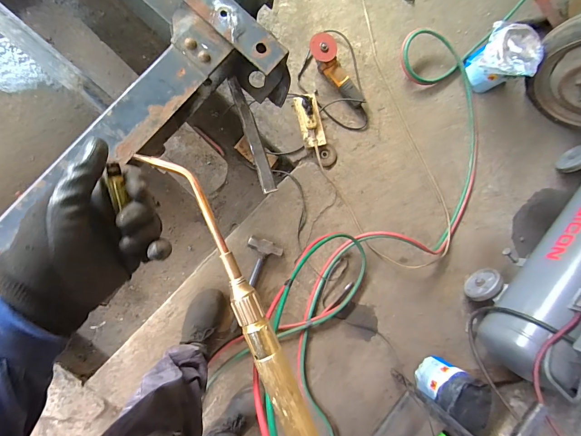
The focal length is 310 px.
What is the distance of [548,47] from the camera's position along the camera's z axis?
1088 mm

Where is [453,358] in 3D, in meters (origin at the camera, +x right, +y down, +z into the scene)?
(0.691, 0.596, 1.307)

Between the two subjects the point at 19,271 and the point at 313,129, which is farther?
the point at 313,129

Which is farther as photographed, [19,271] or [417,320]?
[417,320]

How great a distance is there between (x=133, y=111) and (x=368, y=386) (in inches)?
49.98

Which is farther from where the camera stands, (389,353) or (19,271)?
(389,353)

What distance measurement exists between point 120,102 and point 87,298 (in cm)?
24.8

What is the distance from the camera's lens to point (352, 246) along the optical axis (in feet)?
3.823

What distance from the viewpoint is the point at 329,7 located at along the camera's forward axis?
1183 mm

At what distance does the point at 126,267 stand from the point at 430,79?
1361 millimetres

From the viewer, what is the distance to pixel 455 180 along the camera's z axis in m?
1.278

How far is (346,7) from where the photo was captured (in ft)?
3.908

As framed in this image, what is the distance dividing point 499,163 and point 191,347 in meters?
1.406

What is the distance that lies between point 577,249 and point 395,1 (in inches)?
45.01

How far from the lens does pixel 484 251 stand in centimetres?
130.1

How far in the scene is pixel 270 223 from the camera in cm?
114.1

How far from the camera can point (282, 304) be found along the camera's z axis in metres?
0.810

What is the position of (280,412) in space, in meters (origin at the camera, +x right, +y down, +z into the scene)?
(-0.009, 0.169, 0.269)

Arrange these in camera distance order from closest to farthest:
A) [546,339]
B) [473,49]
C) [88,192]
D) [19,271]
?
[19,271] → [88,192] → [546,339] → [473,49]

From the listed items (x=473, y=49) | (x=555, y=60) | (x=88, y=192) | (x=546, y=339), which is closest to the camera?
(x=88, y=192)

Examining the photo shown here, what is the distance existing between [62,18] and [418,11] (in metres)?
1.235

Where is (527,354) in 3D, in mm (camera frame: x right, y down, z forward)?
(806, 462, 1047)

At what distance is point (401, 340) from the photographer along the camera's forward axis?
50.22 inches
